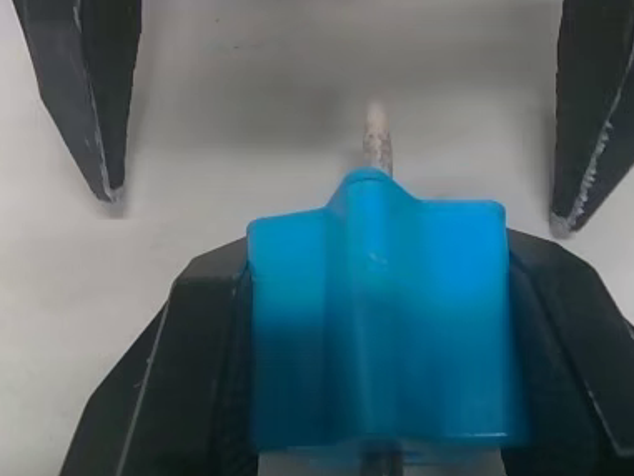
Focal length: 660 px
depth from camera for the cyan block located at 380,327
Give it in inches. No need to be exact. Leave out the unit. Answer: 3
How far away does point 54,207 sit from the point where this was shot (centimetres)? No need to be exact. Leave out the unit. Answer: 11
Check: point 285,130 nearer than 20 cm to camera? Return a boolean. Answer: True
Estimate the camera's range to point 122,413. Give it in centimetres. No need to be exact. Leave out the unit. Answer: 6
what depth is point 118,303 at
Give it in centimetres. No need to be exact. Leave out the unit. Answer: 11
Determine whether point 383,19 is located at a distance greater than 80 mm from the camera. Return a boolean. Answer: True
